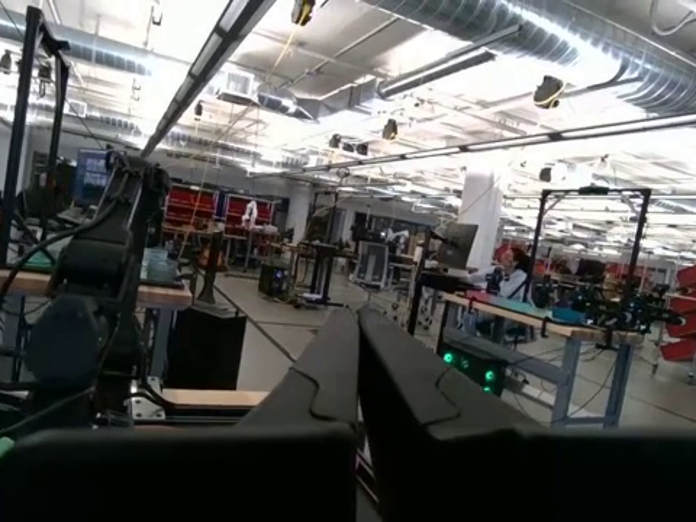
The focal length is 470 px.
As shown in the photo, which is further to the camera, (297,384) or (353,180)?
(353,180)

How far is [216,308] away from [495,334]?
7.154ft

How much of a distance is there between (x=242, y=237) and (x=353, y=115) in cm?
187.5

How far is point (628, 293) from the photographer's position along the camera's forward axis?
331.9 centimetres

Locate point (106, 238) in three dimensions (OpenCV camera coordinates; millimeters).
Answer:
(-263, -25, 488)

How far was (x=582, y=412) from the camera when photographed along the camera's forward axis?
129.08 inches

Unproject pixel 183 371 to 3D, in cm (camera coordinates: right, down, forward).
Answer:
(-97.3, 65.3, 269.3)

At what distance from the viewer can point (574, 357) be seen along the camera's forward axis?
3092 mm

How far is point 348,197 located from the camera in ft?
18.434

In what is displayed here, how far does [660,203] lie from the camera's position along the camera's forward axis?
202.39 inches

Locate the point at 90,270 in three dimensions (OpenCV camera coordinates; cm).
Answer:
(-26.6, 1.0, 46.1)

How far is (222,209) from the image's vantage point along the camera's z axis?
210.26 inches

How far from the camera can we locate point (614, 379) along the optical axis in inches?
130.36

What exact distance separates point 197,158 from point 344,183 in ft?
5.641

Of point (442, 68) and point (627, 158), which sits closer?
point (442, 68)

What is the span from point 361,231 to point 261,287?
4.765 ft

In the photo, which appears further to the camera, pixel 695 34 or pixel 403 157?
pixel 403 157

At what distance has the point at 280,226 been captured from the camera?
561.8 cm

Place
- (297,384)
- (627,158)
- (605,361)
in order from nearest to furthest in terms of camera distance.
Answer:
(297,384)
(605,361)
(627,158)

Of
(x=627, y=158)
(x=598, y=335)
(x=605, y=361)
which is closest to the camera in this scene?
(x=598, y=335)

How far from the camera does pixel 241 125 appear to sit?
5.249 metres

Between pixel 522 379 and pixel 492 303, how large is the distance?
725mm

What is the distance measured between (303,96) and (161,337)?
3.875m
